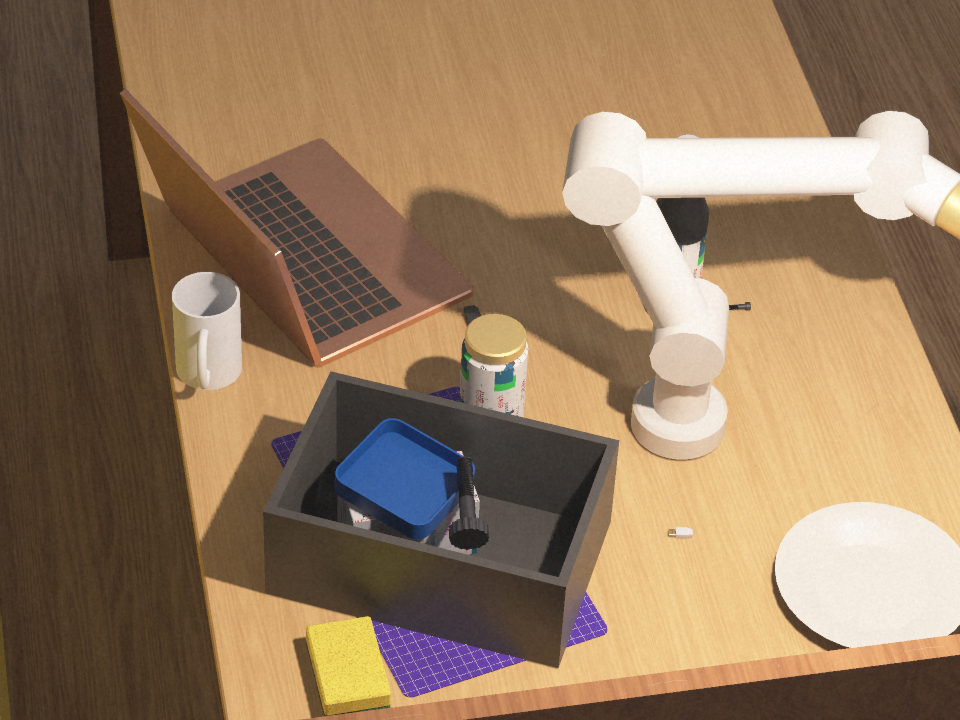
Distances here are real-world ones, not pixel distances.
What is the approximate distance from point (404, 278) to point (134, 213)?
1.202 metres

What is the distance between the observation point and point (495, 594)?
261.6 cm

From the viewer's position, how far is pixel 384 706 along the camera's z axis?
2.617m

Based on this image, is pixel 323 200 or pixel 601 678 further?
pixel 323 200

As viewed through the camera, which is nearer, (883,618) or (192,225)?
(883,618)

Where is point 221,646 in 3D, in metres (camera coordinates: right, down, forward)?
(-0.250, 0.277, 2.669)

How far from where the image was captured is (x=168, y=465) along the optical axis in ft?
12.812

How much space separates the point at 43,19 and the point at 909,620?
2368 mm

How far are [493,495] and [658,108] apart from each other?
2.188ft

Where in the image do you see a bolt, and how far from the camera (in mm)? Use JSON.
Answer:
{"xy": [468, 522], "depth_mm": 2634}

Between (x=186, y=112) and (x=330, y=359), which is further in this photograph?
(x=186, y=112)

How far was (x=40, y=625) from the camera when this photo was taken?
12.106 ft

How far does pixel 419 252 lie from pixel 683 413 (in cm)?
39.3

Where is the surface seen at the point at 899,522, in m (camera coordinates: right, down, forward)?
(0.425, 0.165, 2.797)

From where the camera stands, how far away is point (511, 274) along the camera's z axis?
3.060 m

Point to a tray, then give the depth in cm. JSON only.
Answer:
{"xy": [401, 478], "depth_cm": 271.2}

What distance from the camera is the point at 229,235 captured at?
2916 mm

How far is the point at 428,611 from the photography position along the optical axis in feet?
8.735

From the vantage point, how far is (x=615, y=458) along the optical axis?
2.720 m
